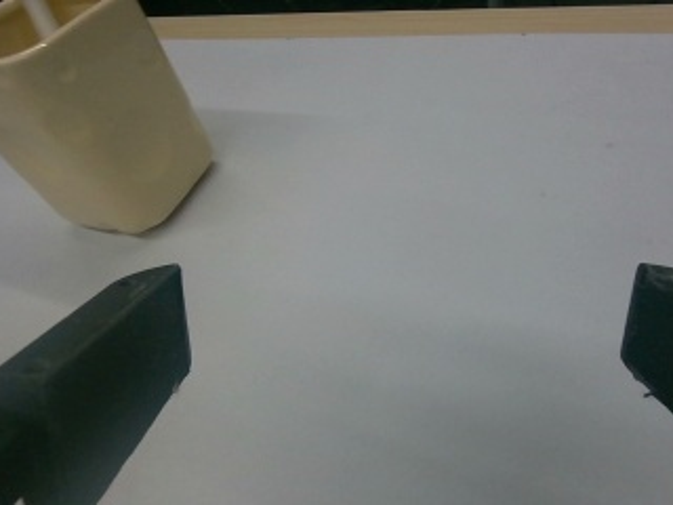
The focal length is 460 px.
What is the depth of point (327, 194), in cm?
26.7
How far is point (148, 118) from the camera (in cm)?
23.6
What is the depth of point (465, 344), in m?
0.190
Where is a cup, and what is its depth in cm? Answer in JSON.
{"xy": [72, 99], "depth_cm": 19.9}
